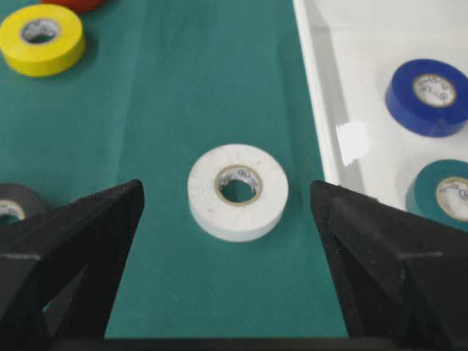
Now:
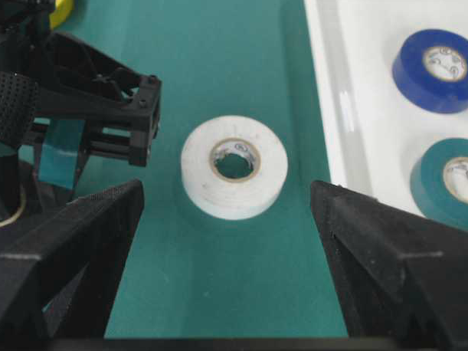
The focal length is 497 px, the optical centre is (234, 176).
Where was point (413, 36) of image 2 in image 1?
[403, 66]
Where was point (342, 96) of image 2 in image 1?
[337, 124]
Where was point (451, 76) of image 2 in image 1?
[441, 102]
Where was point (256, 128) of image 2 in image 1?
[258, 154]
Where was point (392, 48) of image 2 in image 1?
[384, 78]
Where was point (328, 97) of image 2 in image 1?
[323, 124]
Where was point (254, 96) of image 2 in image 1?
[255, 126]
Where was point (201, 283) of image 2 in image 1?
[208, 302]
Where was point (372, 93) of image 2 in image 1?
[367, 120]
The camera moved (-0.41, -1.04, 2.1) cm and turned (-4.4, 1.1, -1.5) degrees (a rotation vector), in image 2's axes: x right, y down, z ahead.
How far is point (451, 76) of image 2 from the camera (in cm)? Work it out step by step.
Same point in image 1: (441, 102)
Lens distortion: small
Without the rotation = (441, 102) rotated by (4.4, -1.1, 1.5) degrees = (435, 69)
Parallax in x = 435 - 451 = -16 px
Pixels from centre = 435 - 234 = 201 px
Depth = (focal length · move right - pixels from centre · move ahead) / parallax = (497 · (-0.41) - 201 · 2.1) / (-16) = (-203.77 - 422.1) / (-16) = -625.87 / (-16) = 39.1 cm
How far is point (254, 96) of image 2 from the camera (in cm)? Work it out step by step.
Same point in image 1: (255, 126)
Lens distortion: small
Without the rotation = (255, 126) rotated by (4.4, -1.1, 1.5) degrees = (247, 88)
Parallax in y = 88 - 96 = -8 px, too small to triangulate
Estimated depth ≈ 39.1 cm
